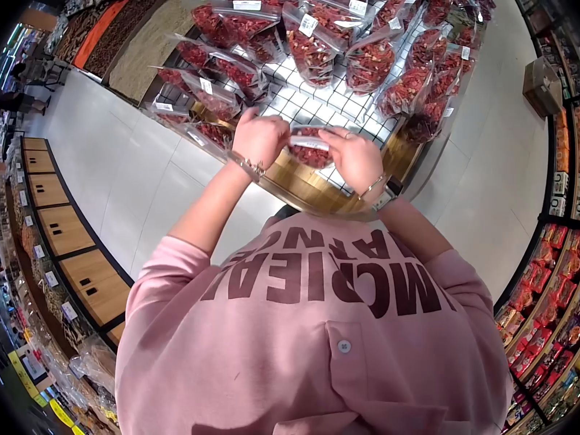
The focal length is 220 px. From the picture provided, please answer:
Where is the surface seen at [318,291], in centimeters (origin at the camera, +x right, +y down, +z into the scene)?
(2.4, 6.4, 18.4)

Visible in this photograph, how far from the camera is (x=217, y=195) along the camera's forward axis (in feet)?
1.002

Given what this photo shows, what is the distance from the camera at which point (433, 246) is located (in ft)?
0.912

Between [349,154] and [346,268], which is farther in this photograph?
[349,154]

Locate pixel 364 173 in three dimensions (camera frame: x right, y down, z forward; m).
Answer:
(0.107, -0.064, 0.306)

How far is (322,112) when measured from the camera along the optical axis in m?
0.526

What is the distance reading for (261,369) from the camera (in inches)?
5.40

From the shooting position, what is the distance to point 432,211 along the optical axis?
1.279 metres

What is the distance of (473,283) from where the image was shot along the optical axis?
21.8cm

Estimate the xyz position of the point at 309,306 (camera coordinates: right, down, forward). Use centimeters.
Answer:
(1.6, 7.5, 17.7)

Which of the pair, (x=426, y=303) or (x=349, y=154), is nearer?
(x=426, y=303)

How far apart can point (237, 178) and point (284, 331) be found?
216 millimetres

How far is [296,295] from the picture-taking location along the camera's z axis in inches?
7.42

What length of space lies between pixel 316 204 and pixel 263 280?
18.32 inches

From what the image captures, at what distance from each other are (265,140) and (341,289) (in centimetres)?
22.1

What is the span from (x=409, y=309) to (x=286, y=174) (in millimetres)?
532

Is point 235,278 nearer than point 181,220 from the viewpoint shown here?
Yes

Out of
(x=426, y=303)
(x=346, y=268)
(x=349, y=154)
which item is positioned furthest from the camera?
(x=349, y=154)

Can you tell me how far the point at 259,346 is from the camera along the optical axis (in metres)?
0.152

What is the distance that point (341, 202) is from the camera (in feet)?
2.054

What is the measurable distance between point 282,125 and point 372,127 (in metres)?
0.310

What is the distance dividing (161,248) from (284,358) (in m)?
0.227

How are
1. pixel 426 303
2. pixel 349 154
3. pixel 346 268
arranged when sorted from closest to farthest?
pixel 426 303 → pixel 346 268 → pixel 349 154
